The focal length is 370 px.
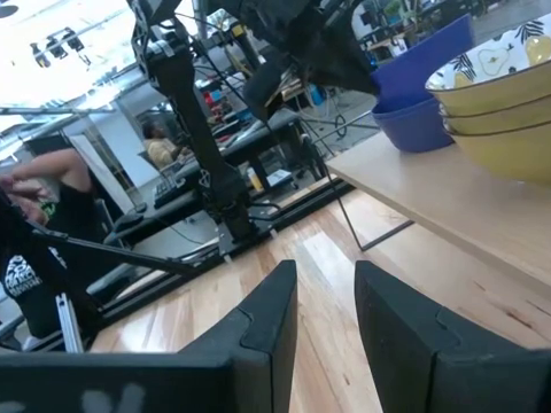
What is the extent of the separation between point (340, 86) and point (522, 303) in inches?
10.58

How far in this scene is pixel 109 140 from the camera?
172.64 inches

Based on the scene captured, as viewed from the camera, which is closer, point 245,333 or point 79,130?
point 245,333

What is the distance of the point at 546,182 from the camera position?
0.202 metres

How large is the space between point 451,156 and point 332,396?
0.250 m

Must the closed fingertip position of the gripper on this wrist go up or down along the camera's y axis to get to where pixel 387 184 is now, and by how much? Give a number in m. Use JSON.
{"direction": "up", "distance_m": 0.040}

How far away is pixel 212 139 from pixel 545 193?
22.35 inches

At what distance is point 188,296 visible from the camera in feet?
2.376

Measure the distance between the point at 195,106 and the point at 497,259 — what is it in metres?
0.573

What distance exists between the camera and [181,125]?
66.6 cm

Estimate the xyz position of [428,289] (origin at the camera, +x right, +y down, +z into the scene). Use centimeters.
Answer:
(17.5, 9.5, 41.7)

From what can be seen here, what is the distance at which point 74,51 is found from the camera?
4.141 m

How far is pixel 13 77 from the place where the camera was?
157.32 inches

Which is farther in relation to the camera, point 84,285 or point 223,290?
point 84,285

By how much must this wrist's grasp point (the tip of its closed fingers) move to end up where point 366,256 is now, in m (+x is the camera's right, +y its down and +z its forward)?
(0.120, 0.055, 0.433)

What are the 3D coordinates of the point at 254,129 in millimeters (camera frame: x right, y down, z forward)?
(-73, -271, 1306)

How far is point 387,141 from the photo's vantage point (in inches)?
17.85

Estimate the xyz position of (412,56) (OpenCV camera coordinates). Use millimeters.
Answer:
(141, -154, 375)

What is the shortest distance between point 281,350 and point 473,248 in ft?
0.576

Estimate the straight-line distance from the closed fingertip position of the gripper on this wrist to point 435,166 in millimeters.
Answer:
252

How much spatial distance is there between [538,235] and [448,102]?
8.5 cm

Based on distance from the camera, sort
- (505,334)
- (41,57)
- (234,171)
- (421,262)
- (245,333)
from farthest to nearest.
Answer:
(41,57) > (234,171) > (421,262) > (505,334) > (245,333)

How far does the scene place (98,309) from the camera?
2.621 feet

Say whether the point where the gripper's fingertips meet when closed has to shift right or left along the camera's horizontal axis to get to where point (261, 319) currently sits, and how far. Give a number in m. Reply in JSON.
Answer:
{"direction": "left", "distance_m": 0.017}

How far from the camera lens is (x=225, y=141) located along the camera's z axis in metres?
1.386

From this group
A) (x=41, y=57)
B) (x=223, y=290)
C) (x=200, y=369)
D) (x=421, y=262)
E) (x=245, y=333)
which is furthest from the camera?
(x=41, y=57)

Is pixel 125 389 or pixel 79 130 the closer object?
pixel 125 389
